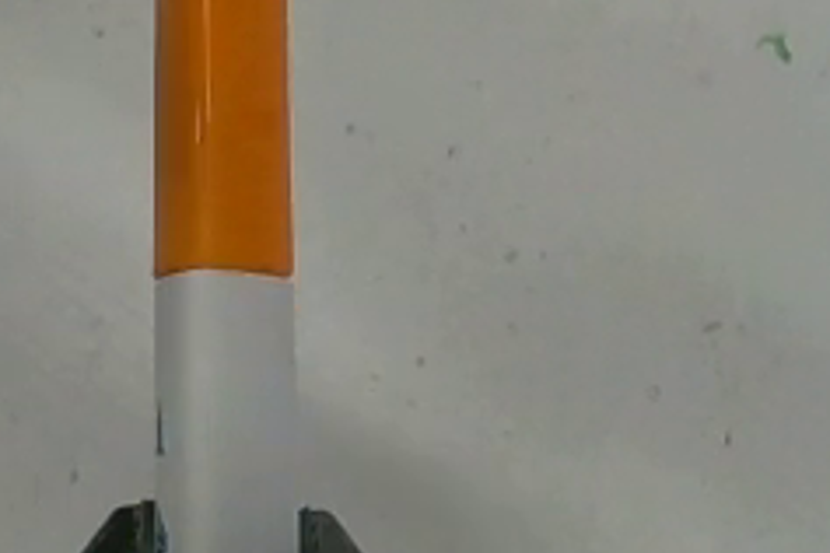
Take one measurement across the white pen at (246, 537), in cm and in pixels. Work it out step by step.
True span ≈ 1.2 cm
Edge pixels: (159, 537), (299, 537)
Span in pixels = 299 − 159 = 140 px
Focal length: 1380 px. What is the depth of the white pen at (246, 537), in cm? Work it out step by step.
Depth = focal length × true span / span in pixels = 1380 × 1.2 / 140 = 11.8 cm
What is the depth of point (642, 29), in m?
0.313
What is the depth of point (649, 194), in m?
0.298
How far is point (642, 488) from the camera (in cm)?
27.6
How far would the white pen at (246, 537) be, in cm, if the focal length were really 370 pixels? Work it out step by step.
Depth = focal length × true span / span in pixels = 370 × 1.2 / 140 = 3.2 cm
